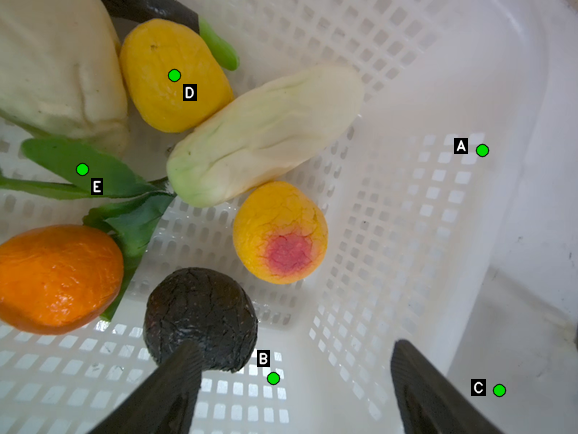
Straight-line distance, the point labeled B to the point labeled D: 19.8 centimetres.
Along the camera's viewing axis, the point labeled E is 11.5 centimetres out.
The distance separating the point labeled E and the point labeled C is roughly 46.2 centimetres.
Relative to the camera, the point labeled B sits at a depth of 18.5 centimetres.
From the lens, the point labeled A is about 12.4 centimetres away.
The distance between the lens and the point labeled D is 12.5 centimetres.
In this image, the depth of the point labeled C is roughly 29.5 centimetres.
